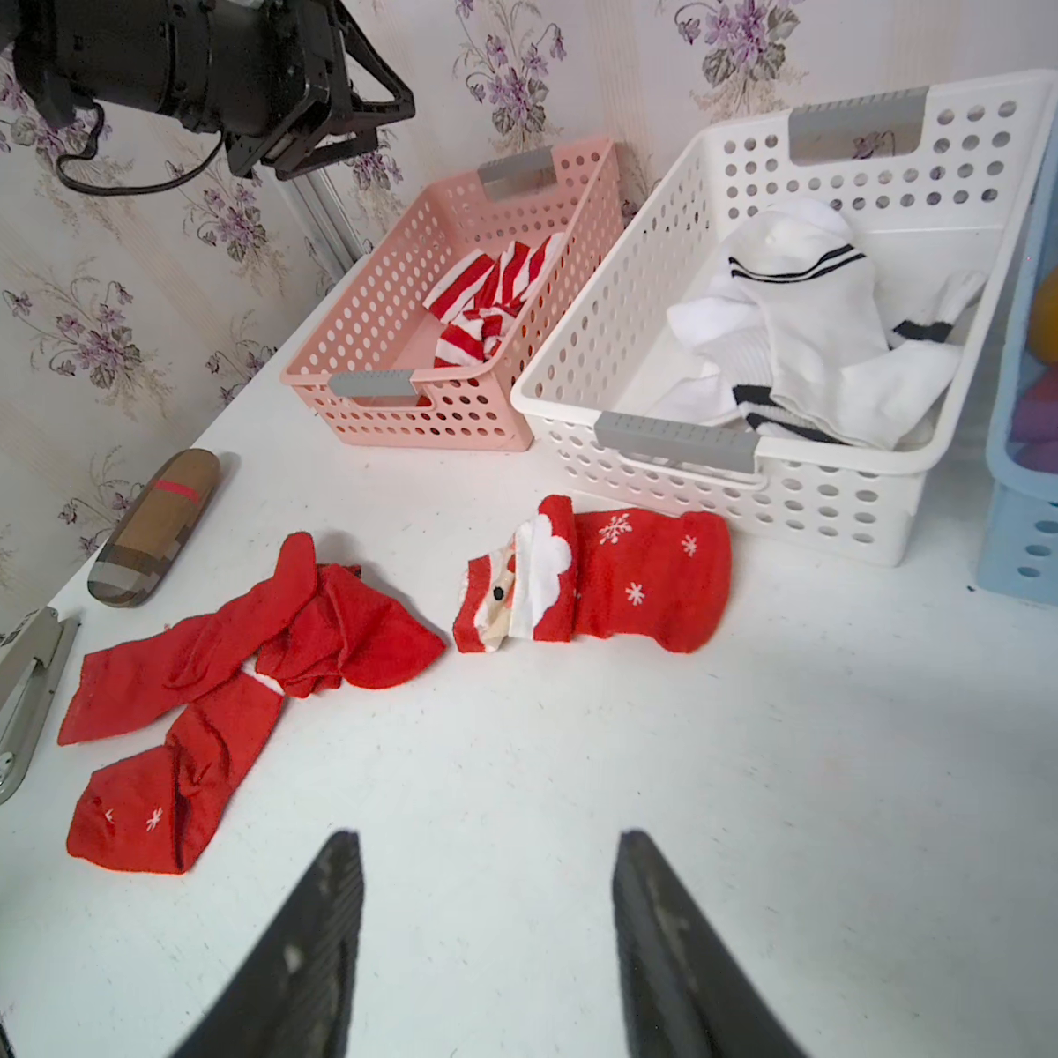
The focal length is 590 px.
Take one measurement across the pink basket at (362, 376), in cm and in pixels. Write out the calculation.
Actual span ≈ 31.9 cm
Opposite edges: (380, 444), (601, 138)
Span in the image = √((601 − 380)² + (444 − 138)²) = 377 px
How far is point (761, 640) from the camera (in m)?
0.29
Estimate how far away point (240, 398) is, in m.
0.68
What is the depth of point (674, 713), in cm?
29.0
